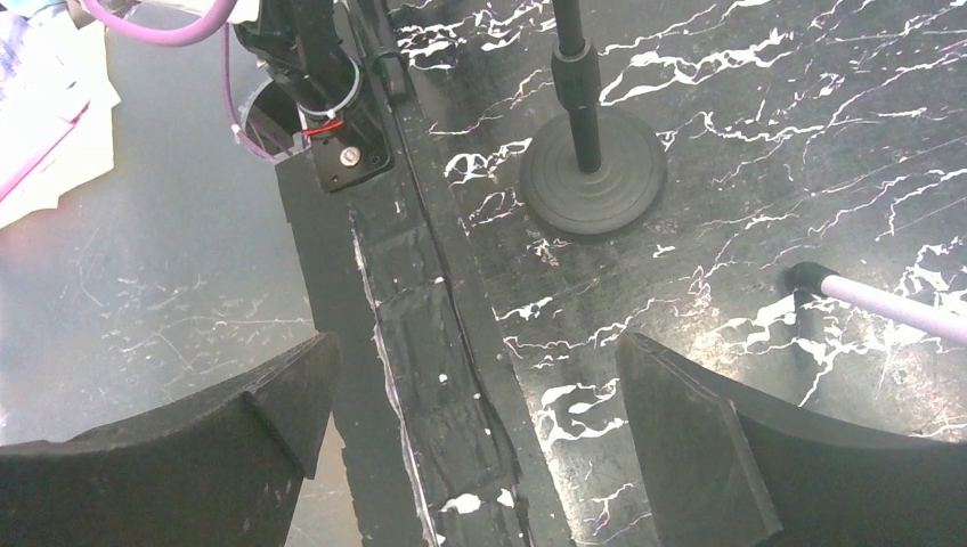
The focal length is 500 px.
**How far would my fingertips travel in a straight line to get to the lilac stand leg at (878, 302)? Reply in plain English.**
Distance from the fingertips to the lilac stand leg at (878, 302): 24.9 centimetres.

